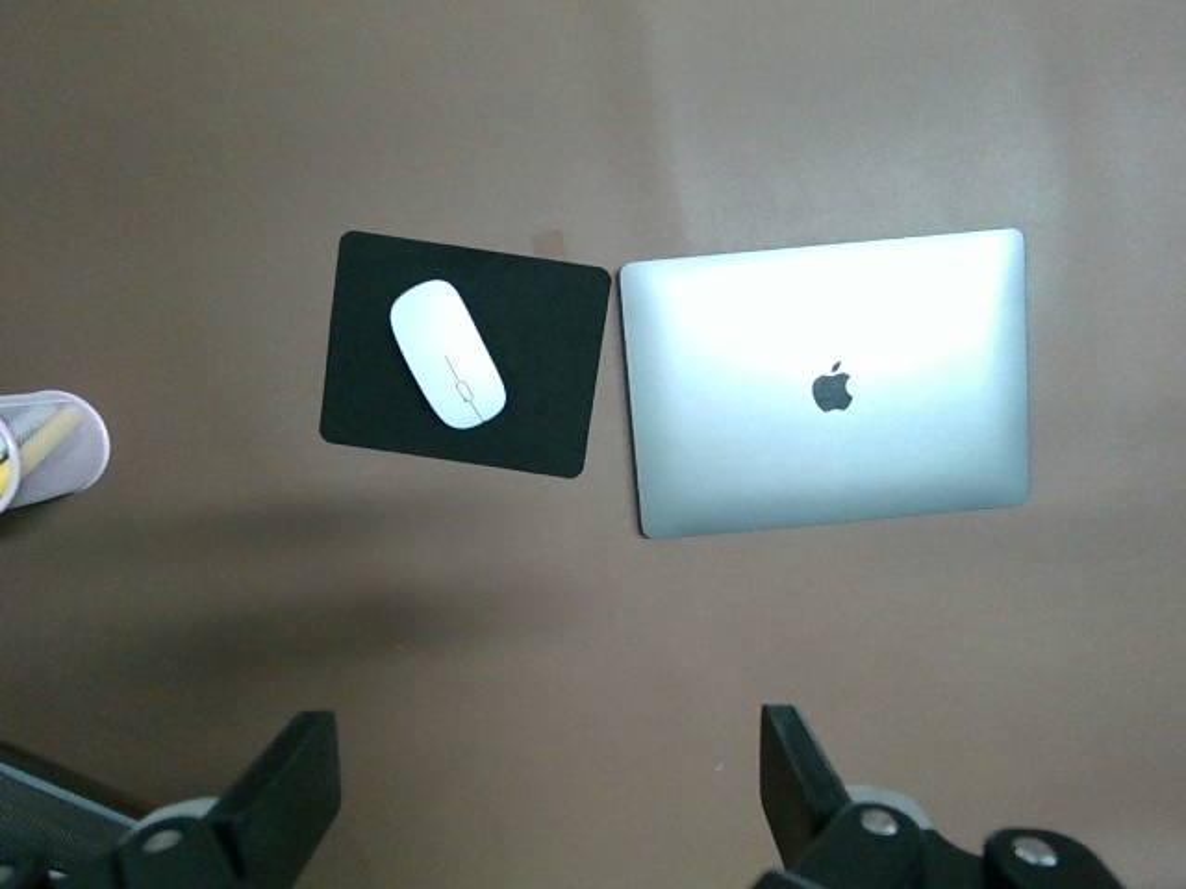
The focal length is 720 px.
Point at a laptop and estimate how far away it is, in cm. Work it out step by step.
Position in the image: (829, 384)
Opposite edges: (631, 401), (1026, 367)
Apparent size = sqrt((1026 - 631)^2 + (401 - 367)^2) = 396 px
Actual size: about 30.3 cm
Distance from the camera = focal length * actual size / apparent size = 720 * 30.3 / 396 = 55.1 cm
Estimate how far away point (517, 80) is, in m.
0.524
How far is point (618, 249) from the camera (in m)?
0.538
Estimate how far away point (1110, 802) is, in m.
0.592
